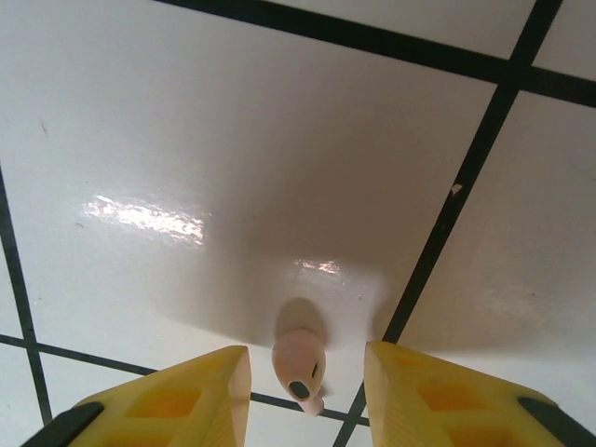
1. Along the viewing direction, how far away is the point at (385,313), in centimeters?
9.1 centimeters
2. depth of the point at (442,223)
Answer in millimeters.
77 millimeters
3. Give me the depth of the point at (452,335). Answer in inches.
3.6 inches
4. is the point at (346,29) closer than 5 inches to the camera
yes
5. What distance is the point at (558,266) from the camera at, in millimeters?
80 millimeters
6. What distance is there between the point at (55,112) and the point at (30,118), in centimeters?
0.6 centimeters
